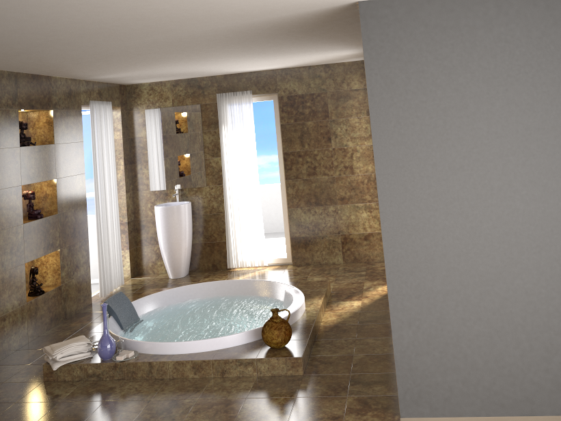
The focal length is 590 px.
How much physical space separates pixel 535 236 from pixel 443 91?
983mm

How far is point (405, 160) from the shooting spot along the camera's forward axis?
3.61 meters

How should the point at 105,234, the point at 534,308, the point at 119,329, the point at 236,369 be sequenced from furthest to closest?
the point at 105,234, the point at 119,329, the point at 236,369, the point at 534,308

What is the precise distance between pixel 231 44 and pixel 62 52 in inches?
53.9

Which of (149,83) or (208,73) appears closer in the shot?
(208,73)

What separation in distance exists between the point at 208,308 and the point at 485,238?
3222 millimetres

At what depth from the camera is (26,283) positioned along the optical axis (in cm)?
633

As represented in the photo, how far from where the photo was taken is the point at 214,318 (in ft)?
18.9

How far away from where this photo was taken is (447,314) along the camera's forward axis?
3.71 metres

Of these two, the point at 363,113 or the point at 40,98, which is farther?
the point at 363,113

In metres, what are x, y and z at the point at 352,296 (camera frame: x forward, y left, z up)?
(6.31, -0.73, -0.83)

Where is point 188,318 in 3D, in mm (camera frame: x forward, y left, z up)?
(5868, 841, -955)

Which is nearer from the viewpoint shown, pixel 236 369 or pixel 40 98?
pixel 236 369

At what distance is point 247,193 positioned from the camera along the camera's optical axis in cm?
776

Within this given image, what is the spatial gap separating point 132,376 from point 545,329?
9.60ft

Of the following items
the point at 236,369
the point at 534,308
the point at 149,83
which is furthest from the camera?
the point at 149,83

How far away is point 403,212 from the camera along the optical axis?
144 inches

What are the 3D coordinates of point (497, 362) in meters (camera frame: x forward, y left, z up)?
(3.70, -1.26, -0.85)

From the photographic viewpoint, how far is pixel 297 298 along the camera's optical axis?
568 cm

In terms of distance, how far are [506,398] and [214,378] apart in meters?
2.02

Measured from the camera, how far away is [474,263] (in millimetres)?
3632

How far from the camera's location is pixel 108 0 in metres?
2.95

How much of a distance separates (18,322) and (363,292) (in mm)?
3265
